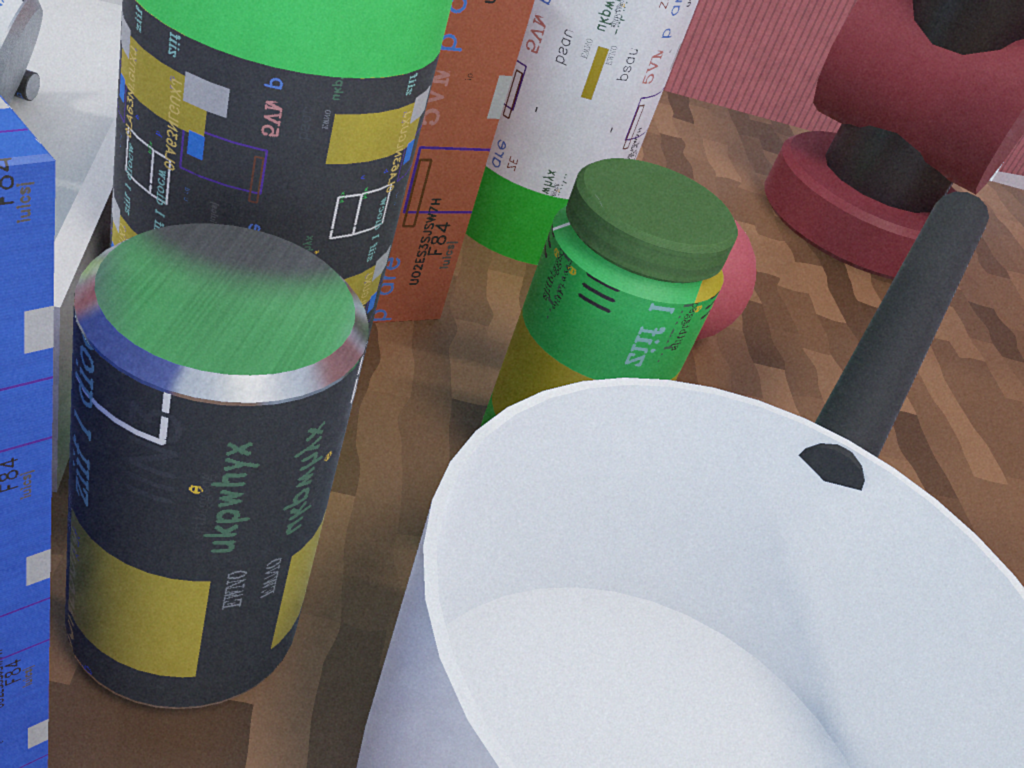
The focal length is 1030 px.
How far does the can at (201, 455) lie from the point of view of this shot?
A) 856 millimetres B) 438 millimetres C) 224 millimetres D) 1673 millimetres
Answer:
C)
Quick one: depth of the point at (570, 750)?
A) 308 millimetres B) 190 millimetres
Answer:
A)
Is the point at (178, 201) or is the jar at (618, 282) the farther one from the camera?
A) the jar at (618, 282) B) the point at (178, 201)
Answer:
A)
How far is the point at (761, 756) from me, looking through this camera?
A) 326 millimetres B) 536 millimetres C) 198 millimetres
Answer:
A)
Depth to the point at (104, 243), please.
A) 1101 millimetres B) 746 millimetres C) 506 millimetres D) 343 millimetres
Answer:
D)
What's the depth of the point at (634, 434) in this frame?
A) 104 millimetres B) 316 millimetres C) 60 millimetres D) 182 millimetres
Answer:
B)
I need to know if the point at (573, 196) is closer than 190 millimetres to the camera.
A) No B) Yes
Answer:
A)
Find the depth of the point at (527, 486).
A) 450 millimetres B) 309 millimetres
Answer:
B)
